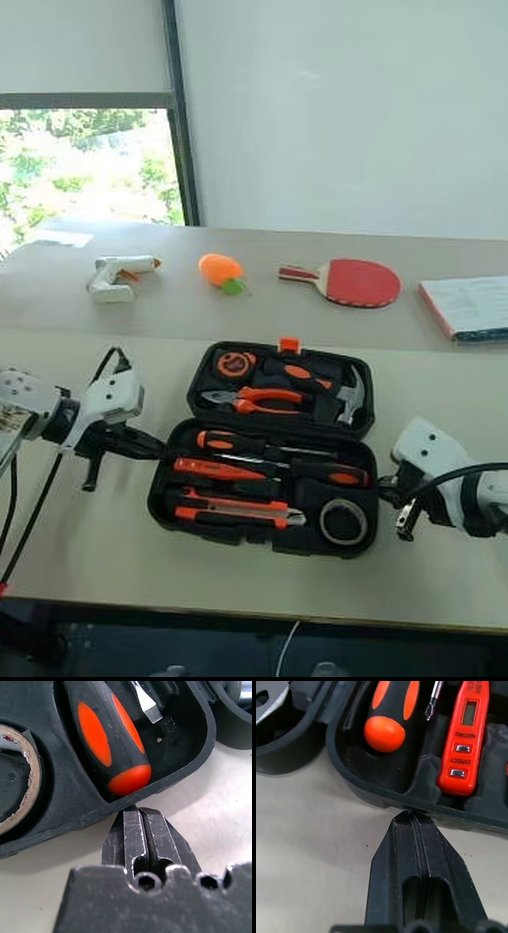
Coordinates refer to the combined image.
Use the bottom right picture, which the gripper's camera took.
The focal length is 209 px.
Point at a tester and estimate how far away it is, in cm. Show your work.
Location: (464, 738)
Edges: (447, 734), (482, 740)
Span in pixels = √((482 − 447)² + (740 − 734)²) = 36 px
True span ≈ 1.7 cm
Depth = focal length × true span ÷ span in pixels = 209 × 1.7 ÷ 36 = 9.9 cm
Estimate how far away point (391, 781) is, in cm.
10.4
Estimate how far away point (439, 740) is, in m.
0.106
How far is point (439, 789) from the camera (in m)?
0.095
